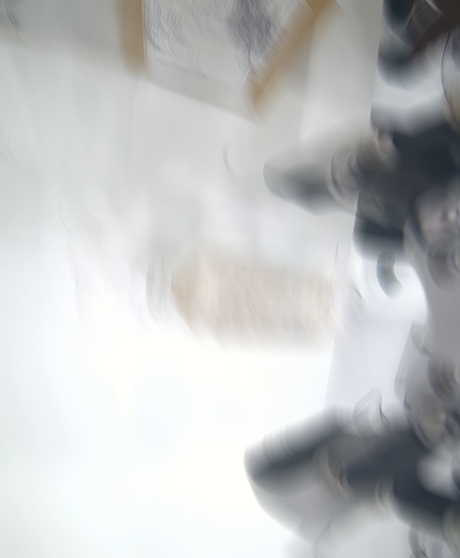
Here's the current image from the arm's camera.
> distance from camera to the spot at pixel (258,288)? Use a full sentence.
The distance from the camera to the spot at pixel (258,288) is 7.6in.
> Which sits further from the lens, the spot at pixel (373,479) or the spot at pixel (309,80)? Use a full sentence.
For the spot at pixel (309,80) versus the spot at pixel (373,479), the deeper object is the spot at pixel (309,80).
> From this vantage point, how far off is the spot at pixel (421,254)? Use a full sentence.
In camera coordinates, the spot at pixel (421,254) has a depth of 2.3in.
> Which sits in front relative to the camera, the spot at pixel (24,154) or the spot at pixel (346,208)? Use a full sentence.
Of the spot at pixel (24,154) and the spot at pixel (346,208), the camera is closer to the spot at pixel (24,154).
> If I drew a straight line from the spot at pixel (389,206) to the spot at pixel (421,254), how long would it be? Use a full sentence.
In the real scene, the spot at pixel (389,206) and the spot at pixel (421,254) are separated by 0.9in, point to point.
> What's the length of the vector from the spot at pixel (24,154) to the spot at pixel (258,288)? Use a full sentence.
The spot at pixel (24,154) and the spot at pixel (258,288) are 7.4in apart.
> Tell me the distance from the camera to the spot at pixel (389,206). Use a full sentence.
The camera's distance to the spot at pixel (389,206) comes out to 3.0in.
